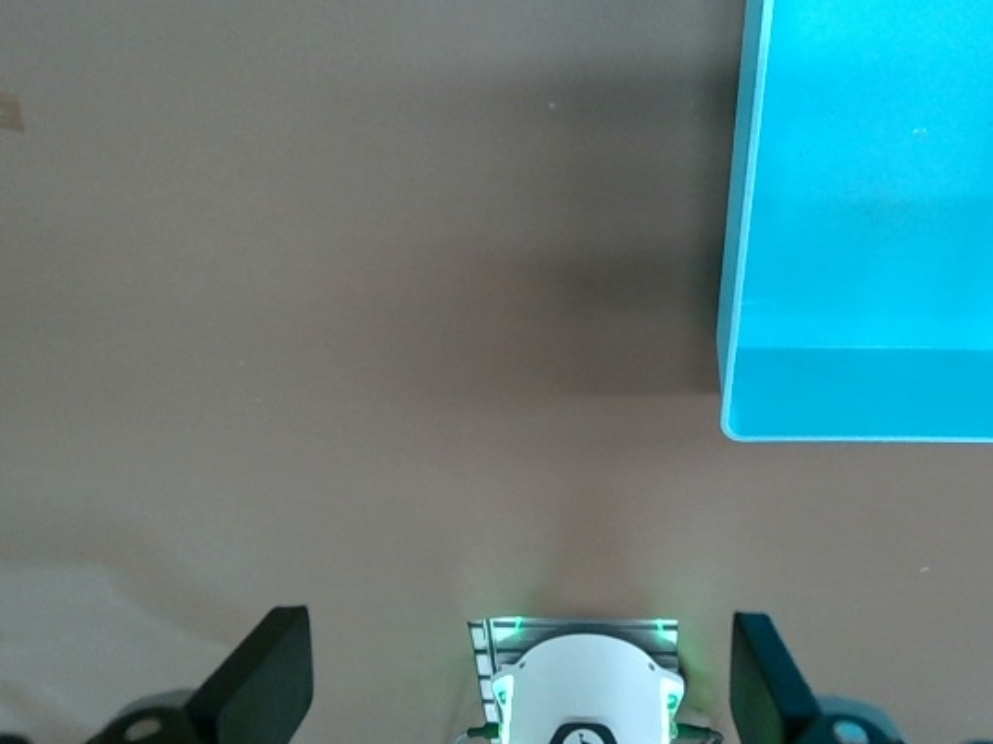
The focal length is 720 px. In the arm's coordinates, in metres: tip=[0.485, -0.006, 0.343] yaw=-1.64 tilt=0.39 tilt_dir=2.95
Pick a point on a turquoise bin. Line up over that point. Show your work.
Turquoise bin: pixel (943, 260)
Spot straight below the gripper: (577, 204)
Error right in the picture ≈ 0.243 m
Error up in the picture ≈ -0.036 m
Picture right, in the arm's axes = (cos(yaw), sin(yaw)) = (cos(-1.64), sin(-1.64)) = (-0.069, -0.998)
Picture up, in the arm's axes = (-sin(yaw), cos(yaw)) = (0.998, -0.069)
Move = error right × picture right + error up × picture up = 0.243 × (-0.069, -0.998) + (-0.036) × (0.998, -0.069) = (-0.053, -0.240) m
Goal = tip + move = (0.485, -0.006) + (-0.053, -0.240) = (0.432, -0.246) m
Distance to move = √((-0.053)² + (-0.240)²) = 0.246 m
Lined up to begin with (within 0.02 m)? 0.246 ≥ 0.02, so no
